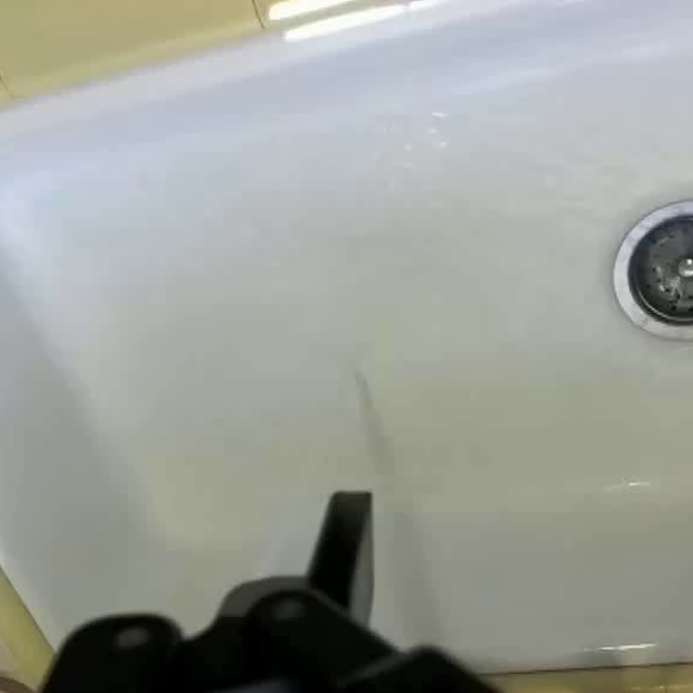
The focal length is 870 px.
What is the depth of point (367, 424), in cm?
77.3
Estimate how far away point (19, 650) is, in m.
0.756
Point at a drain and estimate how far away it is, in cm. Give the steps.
Location: (687, 271)
Opposite edges: (688, 202), (688, 338)
Apparent size = 338 - 202 = 136 px
Physical size ≈ 10.6 cm
Depth = focal length · physical size / apparent size = 870 · 10.6 / 136 = 67.8 cm
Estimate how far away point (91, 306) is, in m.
0.749
